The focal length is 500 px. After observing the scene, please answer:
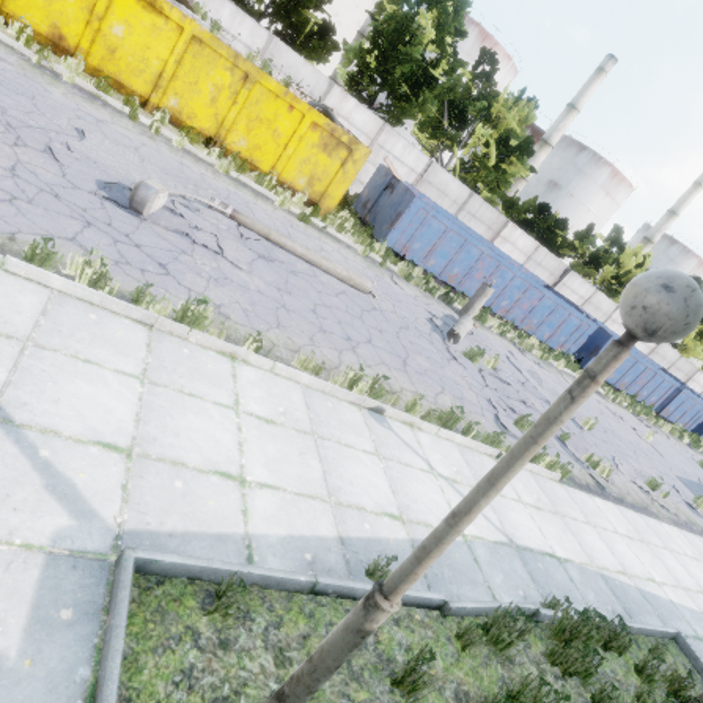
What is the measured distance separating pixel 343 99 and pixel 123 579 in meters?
22.0

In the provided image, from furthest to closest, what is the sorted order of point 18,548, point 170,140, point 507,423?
point 170,140
point 507,423
point 18,548

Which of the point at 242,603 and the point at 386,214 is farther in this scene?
the point at 386,214

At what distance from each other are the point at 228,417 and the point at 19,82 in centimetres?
876

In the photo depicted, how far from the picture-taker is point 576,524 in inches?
339

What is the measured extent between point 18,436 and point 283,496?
7.26 feet

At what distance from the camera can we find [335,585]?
4264 mm

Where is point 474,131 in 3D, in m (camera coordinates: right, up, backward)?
(7.24, 12.87, -28.35)

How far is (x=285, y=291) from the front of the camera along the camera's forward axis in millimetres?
9290

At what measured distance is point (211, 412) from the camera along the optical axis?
535cm

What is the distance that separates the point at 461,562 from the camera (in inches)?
227

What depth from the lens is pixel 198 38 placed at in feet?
43.1

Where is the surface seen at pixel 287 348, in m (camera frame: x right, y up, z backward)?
(-0.91, 0.06, -7.51)

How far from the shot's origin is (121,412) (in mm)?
4645

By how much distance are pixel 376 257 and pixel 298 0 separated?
50.9 ft

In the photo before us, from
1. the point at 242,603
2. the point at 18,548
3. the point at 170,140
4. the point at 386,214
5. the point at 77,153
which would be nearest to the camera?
the point at 18,548

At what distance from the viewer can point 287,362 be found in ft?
23.5

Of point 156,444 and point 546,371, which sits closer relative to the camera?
point 156,444

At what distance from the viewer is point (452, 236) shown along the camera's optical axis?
18.4 meters

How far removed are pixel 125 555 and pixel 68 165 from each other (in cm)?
687

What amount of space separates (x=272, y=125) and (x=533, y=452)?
577 inches

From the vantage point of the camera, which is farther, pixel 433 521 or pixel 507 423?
pixel 507 423

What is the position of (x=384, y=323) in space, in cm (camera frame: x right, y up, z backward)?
(80, 66, -1135)
